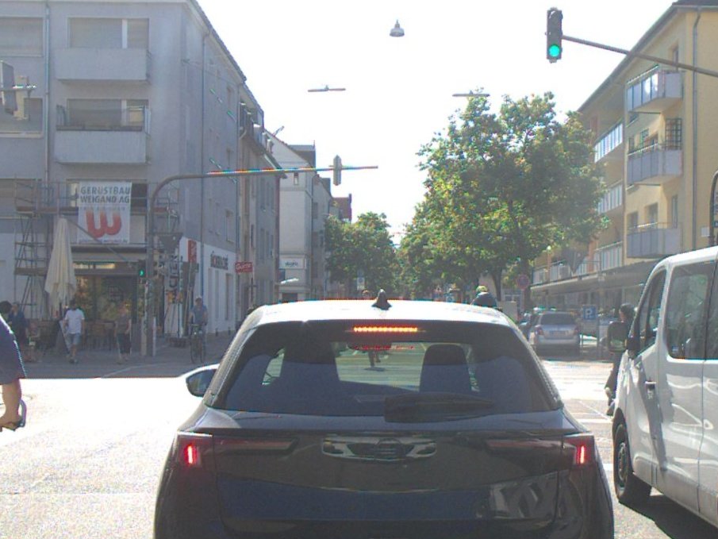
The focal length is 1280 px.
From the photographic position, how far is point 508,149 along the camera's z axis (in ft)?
189

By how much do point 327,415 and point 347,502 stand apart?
300mm

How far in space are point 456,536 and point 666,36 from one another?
48565 millimetres

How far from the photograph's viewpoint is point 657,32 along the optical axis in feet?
165

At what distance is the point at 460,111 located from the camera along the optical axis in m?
58.0

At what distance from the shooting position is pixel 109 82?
1829 inches

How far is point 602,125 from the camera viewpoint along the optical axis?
68190mm

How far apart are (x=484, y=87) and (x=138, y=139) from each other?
1767 cm

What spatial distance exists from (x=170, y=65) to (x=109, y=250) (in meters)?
6.80

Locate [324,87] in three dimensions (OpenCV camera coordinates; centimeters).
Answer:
(-123, -632, 4712)

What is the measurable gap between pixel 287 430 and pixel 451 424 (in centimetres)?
59

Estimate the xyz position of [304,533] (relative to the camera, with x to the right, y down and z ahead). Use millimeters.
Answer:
(-199, 912, 4631)

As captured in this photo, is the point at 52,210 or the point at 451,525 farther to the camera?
the point at 52,210

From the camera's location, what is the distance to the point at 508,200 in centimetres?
5738

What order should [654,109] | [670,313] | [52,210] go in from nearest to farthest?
1. [670,313]
2. [52,210]
3. [654,109]

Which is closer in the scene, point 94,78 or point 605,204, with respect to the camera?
point 94,78

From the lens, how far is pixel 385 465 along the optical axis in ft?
14.8

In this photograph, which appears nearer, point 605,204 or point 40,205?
point 40,205

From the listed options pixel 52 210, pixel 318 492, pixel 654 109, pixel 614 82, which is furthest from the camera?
pixel 614 82

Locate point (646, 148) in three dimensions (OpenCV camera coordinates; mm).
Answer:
(12348, -4941, 54595)

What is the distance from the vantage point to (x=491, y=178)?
53301 mm

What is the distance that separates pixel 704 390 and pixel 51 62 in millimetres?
42459

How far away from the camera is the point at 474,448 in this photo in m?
4.63
